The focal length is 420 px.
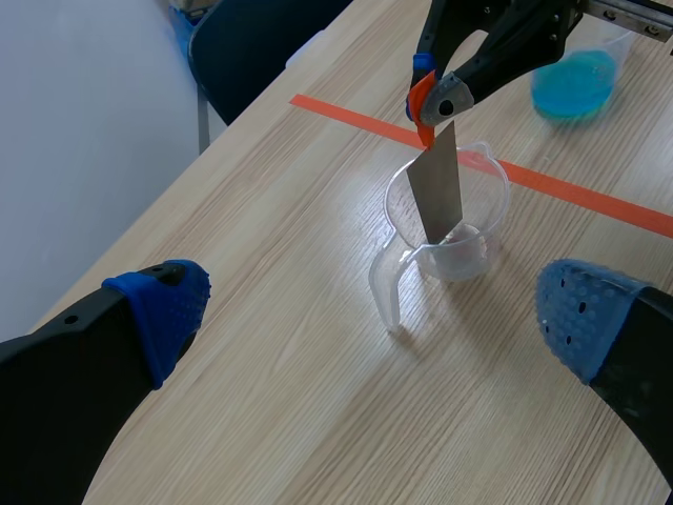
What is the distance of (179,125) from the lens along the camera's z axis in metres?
1.516

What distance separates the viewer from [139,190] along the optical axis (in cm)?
113.0

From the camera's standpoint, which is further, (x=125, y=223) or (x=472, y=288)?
(x=125, y=223)

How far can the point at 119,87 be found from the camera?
1.229m

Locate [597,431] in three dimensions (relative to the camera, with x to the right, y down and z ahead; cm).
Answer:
(17.7, 11.7, 28.0)

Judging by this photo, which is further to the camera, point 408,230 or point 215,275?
point 215,275

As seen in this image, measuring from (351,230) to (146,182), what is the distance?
95.7 cm

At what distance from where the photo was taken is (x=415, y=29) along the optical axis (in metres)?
0.569

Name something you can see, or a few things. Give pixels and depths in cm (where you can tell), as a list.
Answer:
- clear beaker (463, 254)
- strip (436, 194): 29.9 cm

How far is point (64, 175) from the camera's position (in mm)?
885

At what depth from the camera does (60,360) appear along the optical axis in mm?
68

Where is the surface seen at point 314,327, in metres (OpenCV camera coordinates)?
(-0.023, 0.063, 0.390)

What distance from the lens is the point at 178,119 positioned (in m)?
1.527

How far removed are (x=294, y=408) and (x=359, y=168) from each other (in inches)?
10.54

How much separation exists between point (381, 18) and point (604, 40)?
1.033ft

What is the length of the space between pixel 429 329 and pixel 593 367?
0.891 feet

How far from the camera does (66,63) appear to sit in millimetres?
1032
